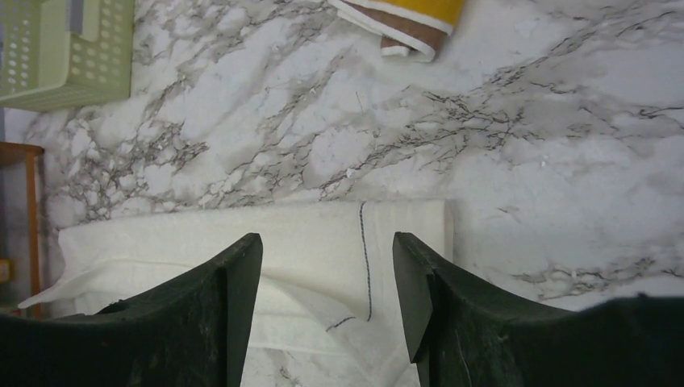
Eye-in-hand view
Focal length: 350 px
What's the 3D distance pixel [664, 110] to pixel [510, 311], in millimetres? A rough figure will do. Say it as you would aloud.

Two hundred forty-one millimetres.

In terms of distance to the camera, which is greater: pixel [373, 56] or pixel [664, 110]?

Pixel [373, 56].

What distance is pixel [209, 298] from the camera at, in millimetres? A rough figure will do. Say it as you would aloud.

Eighty-six millimetres.

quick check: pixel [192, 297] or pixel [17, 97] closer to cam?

Pixel [192, 297].

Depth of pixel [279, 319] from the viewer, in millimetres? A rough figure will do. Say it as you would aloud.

Three hundred fifty-six millimetres.

